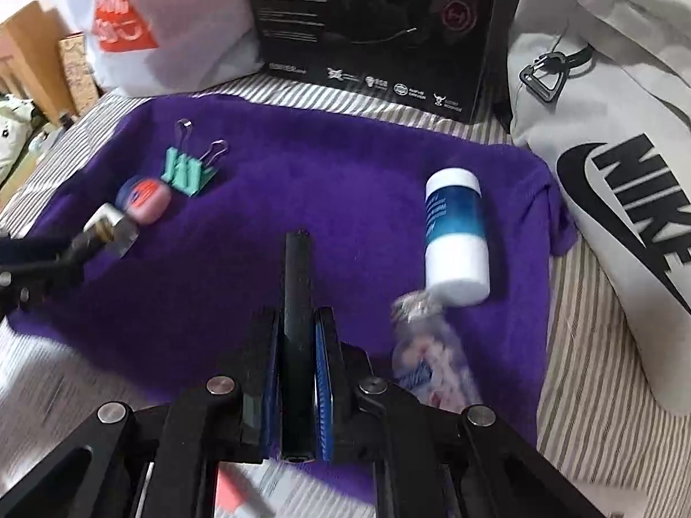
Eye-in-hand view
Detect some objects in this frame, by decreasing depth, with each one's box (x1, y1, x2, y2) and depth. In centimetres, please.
1. green binder clip: [161, 119, 229, 197], 25.3 cm
2. purple cloth: [10, 95, 576, 444], 20.5 cm
3. white pill bottle: [425, 168, 490, 306], 15.8 cm
4. clear bottle: [392, 290, 482, 413], 13.8 cm

